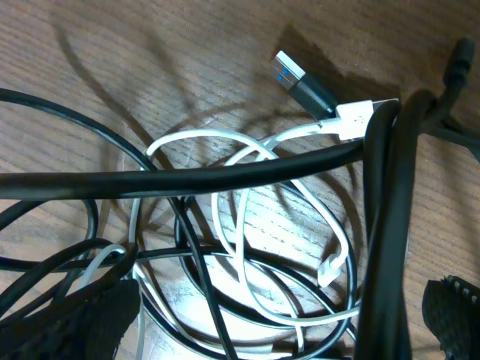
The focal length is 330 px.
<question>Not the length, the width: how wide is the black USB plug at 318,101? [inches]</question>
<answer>0.5 in</answer>
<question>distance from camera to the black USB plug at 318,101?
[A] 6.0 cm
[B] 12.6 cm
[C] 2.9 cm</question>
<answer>B</answer>
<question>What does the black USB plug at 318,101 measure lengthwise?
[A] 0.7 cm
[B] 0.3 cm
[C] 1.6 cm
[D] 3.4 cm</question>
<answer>D</answer>
